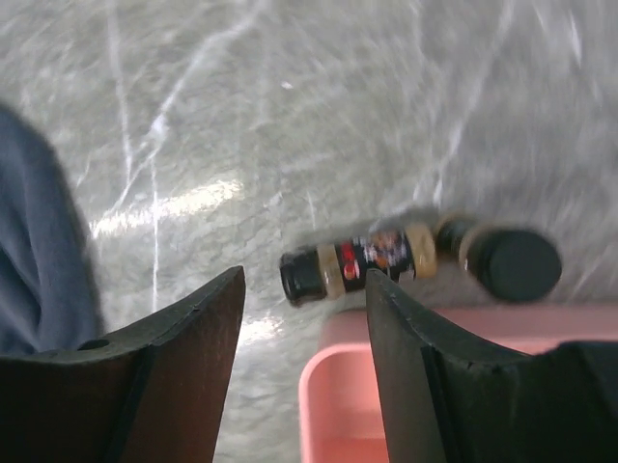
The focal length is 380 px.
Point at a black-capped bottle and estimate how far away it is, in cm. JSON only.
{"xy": [324, 270], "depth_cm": 25.6}
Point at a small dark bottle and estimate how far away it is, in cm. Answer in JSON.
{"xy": [514, 262], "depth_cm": 18.3}
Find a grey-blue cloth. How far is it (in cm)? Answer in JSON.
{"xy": [48, 313], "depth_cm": 28.2}
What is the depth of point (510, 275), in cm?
18.4
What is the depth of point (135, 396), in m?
0.06
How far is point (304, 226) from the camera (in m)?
0.29
